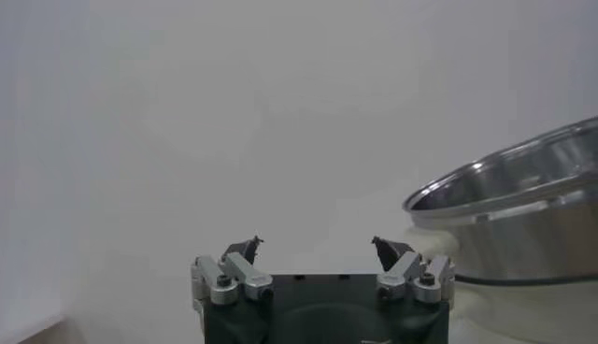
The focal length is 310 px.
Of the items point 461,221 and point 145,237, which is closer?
point 461,221

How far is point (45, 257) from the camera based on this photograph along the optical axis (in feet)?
1.94

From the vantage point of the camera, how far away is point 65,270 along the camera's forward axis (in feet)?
1.96

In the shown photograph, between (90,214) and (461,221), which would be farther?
(90,214)

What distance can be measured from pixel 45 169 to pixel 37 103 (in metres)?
0.12

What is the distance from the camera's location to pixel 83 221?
1.957 ft

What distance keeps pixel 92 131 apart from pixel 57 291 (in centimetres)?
32.4

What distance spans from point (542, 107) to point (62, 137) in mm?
1002

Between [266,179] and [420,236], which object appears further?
[266,179]

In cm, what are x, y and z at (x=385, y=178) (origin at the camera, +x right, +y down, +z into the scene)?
(18.0, 1.0, 65.2)

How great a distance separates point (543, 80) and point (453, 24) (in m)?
0.24

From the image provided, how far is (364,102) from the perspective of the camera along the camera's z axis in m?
0.65

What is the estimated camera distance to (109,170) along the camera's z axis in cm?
59.7

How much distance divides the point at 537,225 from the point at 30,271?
805mm

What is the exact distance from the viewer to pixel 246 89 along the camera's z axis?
0.62 meters

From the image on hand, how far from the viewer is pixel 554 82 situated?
68.0 cm

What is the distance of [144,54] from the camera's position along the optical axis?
593 mm

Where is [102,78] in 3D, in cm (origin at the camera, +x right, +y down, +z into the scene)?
(-38.1, -18.3, 58.5)

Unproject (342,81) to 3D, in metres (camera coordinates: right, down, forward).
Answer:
(0.088, -0.192, 0.647)

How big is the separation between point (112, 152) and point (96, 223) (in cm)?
14.4

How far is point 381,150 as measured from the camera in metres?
0.65
